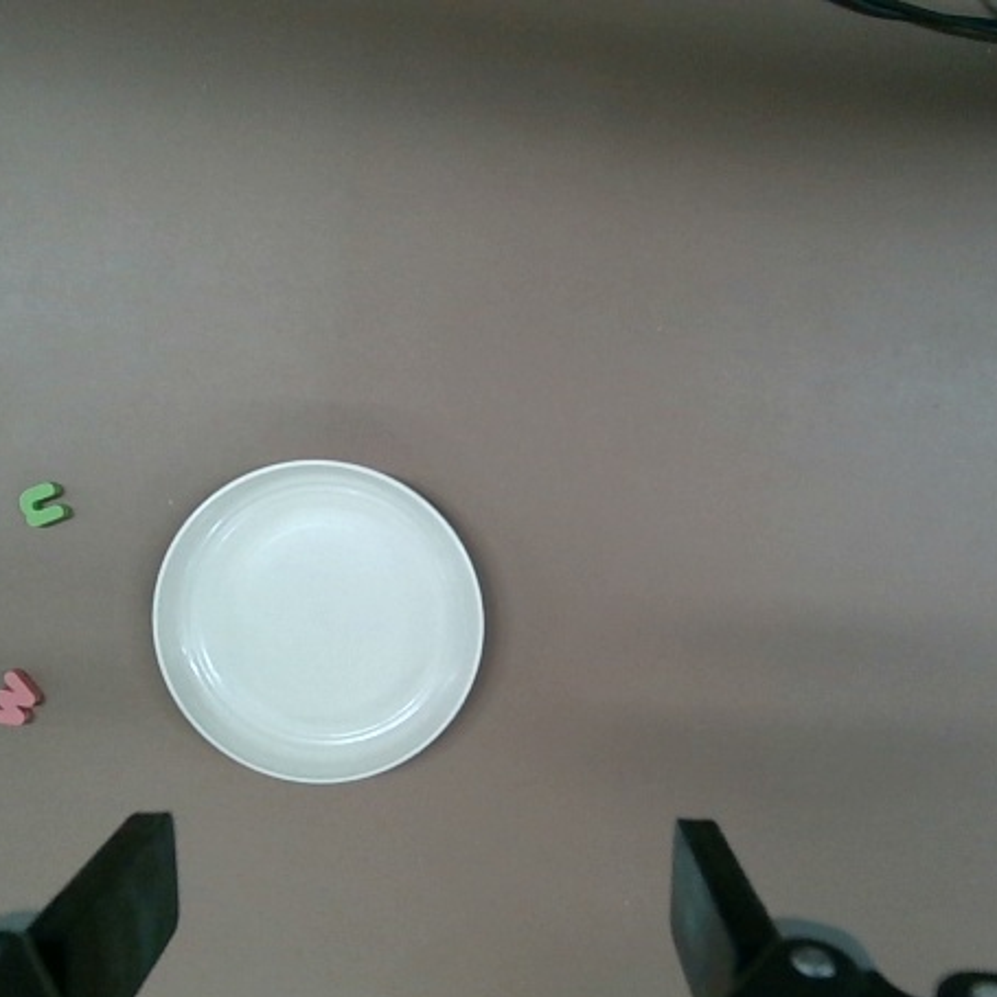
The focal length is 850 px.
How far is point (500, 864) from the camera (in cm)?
55.3
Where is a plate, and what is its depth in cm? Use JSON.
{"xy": [318, 597], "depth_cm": 52.8}
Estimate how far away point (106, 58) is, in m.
0.499
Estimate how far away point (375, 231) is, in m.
0.510
